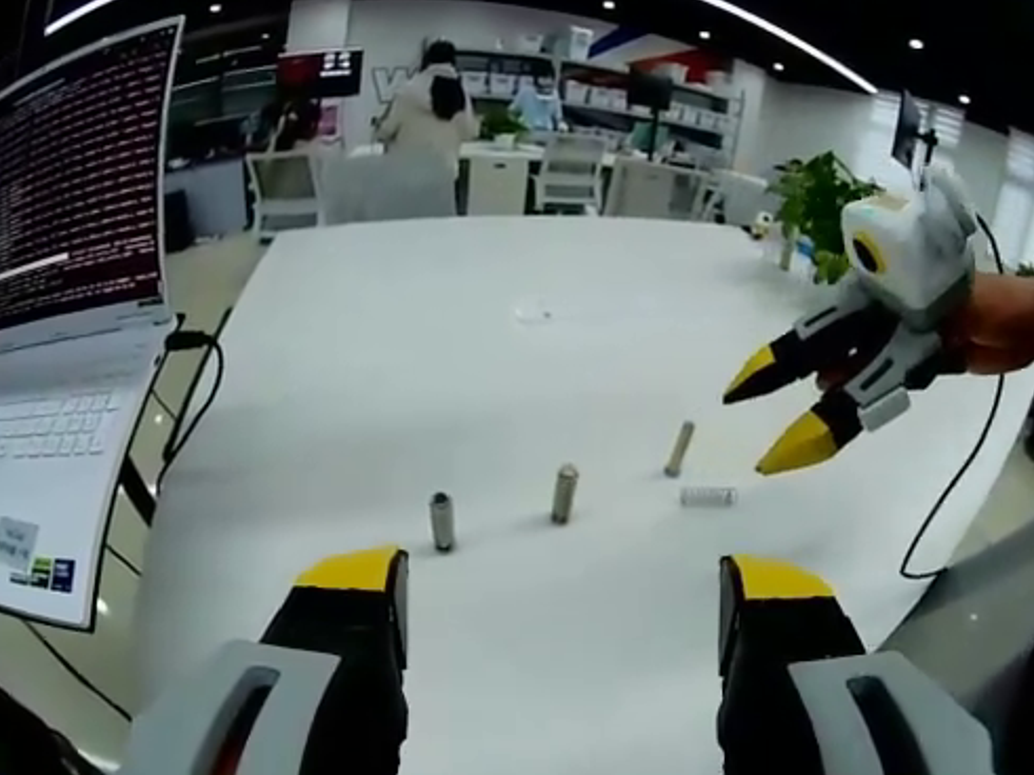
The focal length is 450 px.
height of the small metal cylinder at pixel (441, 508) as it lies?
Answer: 57 mm
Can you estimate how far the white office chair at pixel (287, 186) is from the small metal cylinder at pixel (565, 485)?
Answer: 2415 mm
